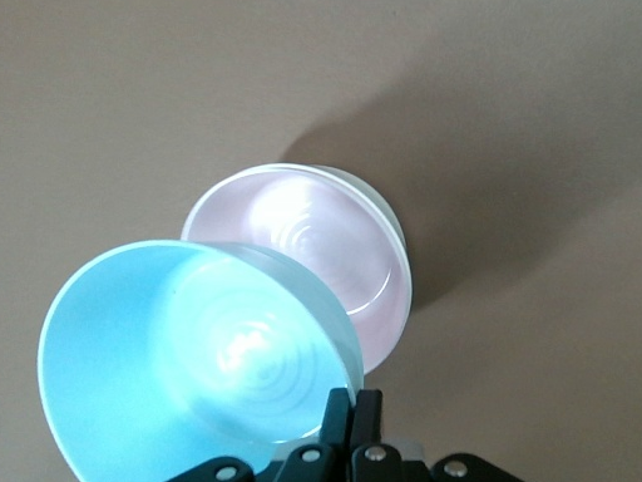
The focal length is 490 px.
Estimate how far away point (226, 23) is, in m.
0.26
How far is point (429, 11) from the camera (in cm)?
23.4
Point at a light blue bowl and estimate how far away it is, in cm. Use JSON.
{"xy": [188, 353], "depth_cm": 20.0}
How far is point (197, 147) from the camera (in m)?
0.28
